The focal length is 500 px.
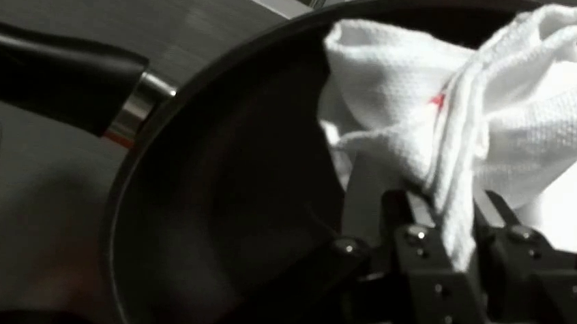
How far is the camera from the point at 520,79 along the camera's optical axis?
141mm

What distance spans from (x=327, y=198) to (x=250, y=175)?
4.7 cm

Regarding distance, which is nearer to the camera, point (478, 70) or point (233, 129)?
point (478, 70)

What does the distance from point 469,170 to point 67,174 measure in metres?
0.237

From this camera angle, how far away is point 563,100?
0.454 ft

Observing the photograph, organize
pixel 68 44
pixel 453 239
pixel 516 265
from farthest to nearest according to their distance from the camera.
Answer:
pixel 68 44, pixel 453 239, pixel 516 265

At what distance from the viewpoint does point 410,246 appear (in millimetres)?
120

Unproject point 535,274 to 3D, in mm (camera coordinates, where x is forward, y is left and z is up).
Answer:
(101, -52, -24)

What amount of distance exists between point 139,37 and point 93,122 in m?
0.057

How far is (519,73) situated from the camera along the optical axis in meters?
0.140

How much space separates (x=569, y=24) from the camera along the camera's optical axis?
0.142 m

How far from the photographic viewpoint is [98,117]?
0.214 metres

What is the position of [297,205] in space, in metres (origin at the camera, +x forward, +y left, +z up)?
(0.302, -0.006, -0.026)

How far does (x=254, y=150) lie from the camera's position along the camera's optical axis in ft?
0.913

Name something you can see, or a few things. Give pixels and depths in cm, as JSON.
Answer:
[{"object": "pan", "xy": [241, 182], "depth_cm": 29.3}]

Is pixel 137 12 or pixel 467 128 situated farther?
pixel 137 12

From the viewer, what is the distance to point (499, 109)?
0.145 meters
